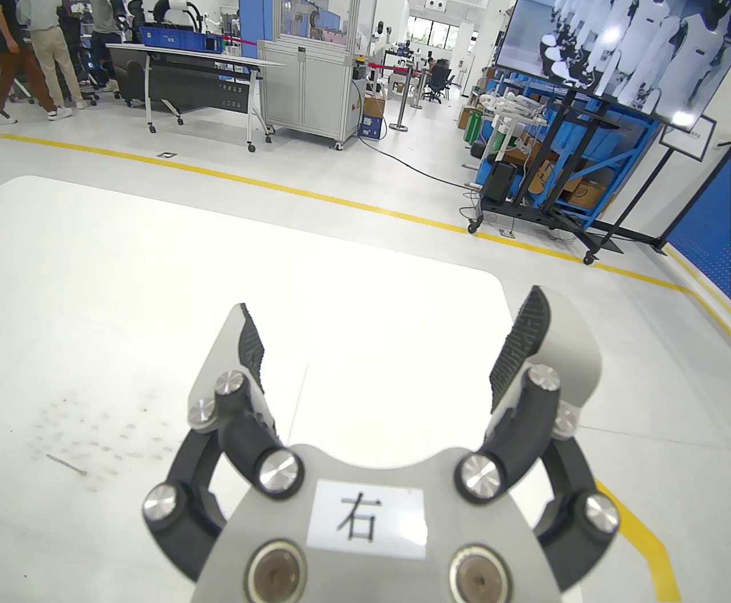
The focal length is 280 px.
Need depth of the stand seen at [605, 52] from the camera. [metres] 1.443 metres
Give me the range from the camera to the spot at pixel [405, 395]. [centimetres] 31.0 centimetres
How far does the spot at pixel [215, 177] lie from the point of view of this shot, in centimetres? 208.2 centimetres
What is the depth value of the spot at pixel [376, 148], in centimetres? 332.1 centimetres
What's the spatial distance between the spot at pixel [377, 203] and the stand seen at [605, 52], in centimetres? 166.2 centimetres
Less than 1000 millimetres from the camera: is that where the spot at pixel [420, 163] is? nope
